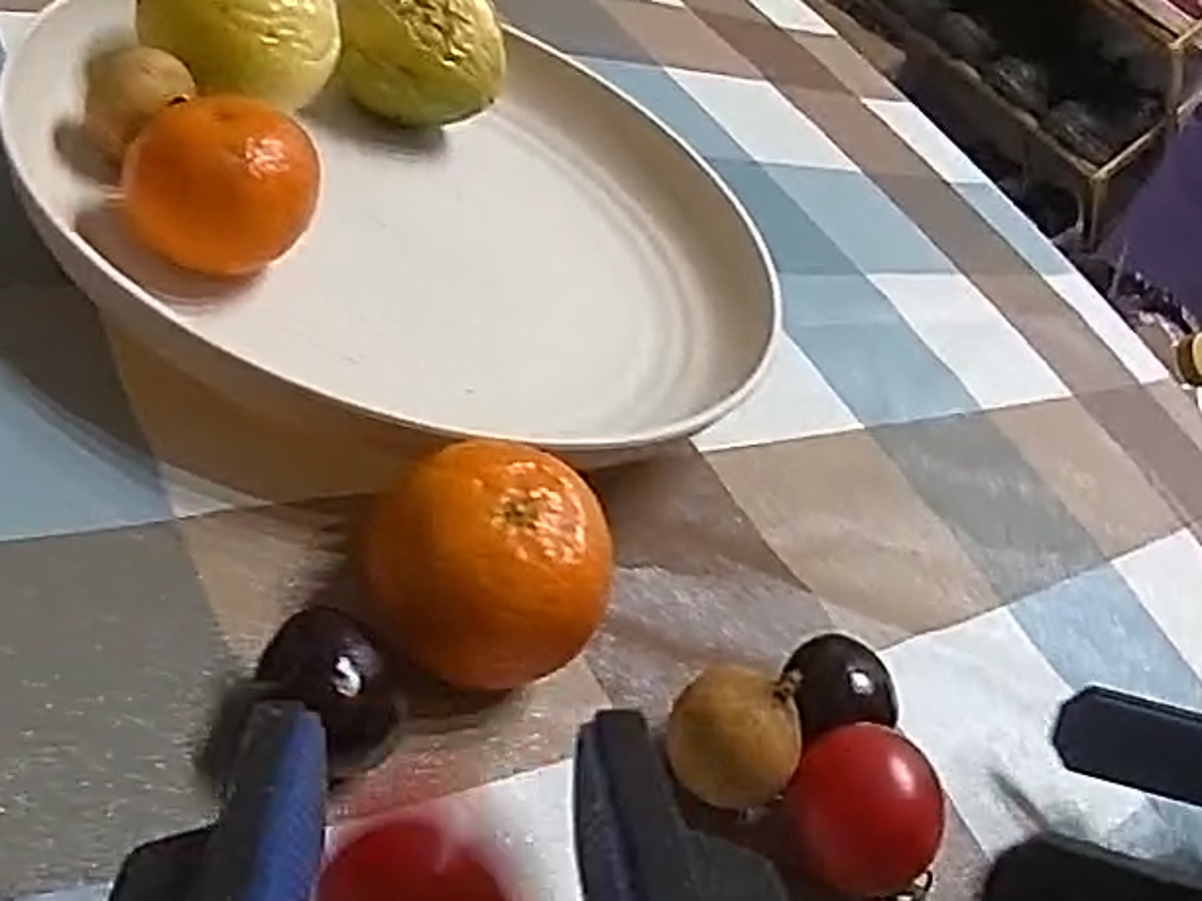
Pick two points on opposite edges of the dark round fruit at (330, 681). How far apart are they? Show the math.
Physical size ≈ 2.5 cm
Edges: (280, 627), (390, 745)
Size in pixels = sqrt((390 - 280)^2 + (745 - 627)^2) = 161 px
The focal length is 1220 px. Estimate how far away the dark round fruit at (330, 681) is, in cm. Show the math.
Depth = focal length * physical size / size in pixels = 1220 * 2.5 / 161 = 18.9 cm
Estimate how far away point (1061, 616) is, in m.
0.295
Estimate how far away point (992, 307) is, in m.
0.423
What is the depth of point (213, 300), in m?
0.259
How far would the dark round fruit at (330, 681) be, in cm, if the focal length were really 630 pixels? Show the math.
Depth = focal length * physical size / size in pixels = 630 * 2.5 / 161 = 9.8 cm
